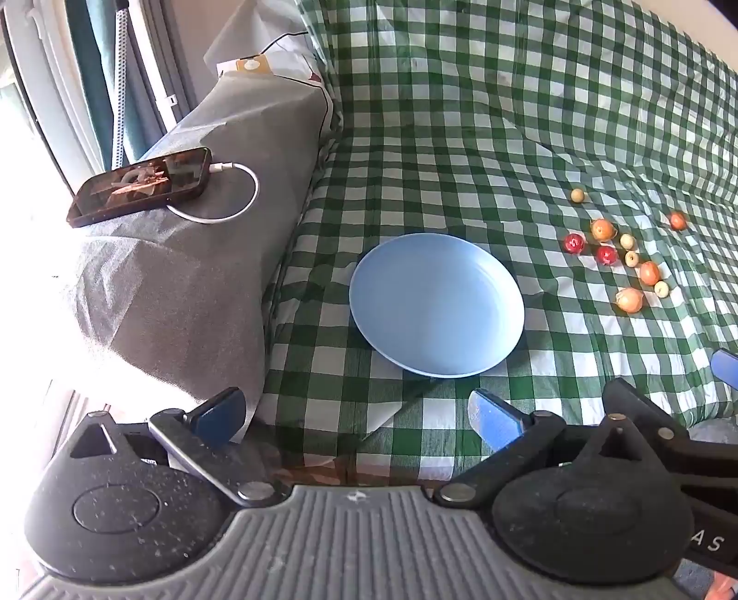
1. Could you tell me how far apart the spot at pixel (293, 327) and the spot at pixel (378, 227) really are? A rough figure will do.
around 189 mm
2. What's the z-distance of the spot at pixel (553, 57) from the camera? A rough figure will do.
around 471 mm
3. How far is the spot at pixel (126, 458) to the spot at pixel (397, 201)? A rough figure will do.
around 492 mm
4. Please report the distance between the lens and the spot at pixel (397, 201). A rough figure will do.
around 498 mm
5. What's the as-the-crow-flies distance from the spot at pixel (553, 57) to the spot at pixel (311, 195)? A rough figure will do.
around 574 mm
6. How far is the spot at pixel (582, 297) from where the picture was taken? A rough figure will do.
around 392 mm
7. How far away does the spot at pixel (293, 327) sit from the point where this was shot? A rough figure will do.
around 368 mm
